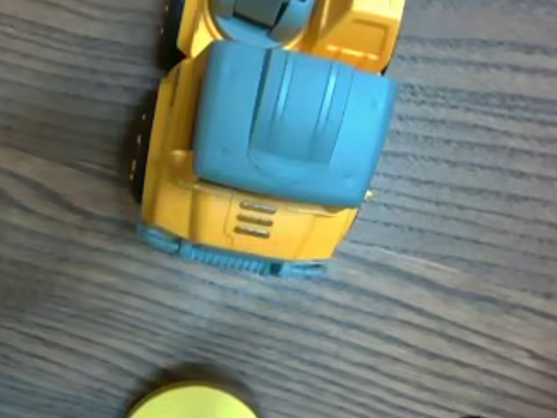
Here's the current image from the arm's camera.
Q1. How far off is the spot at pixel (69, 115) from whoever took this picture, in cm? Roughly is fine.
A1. 17

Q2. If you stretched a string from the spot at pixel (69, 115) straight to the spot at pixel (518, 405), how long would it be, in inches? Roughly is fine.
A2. 7

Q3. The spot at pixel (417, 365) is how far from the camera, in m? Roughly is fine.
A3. 0.20

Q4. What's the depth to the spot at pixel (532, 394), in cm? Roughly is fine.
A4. 20

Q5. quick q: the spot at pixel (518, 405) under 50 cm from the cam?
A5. Yes

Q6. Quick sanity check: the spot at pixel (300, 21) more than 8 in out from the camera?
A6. No

